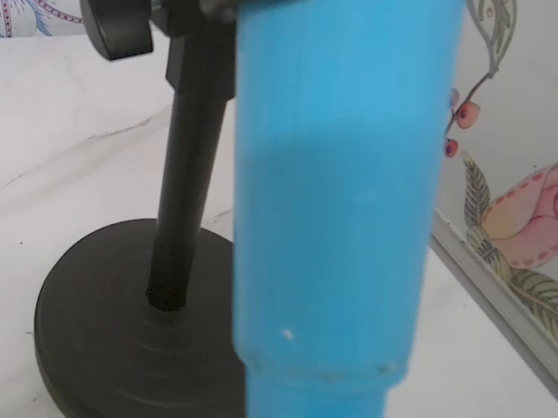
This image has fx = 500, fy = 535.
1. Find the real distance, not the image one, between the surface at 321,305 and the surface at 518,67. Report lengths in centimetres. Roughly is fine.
~32 centimetres
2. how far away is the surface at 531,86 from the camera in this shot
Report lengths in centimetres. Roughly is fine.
It's about 37 centimetres away.
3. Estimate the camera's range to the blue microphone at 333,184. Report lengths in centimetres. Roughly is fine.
The camera is 9 centimetres from the blue microphone at 333,184.
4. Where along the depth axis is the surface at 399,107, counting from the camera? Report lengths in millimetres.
Roughly 85 millimetres from the viewpoint.
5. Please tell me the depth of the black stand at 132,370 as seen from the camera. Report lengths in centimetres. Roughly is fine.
Maybe 18 centimetres.
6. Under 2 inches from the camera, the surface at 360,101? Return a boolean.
False
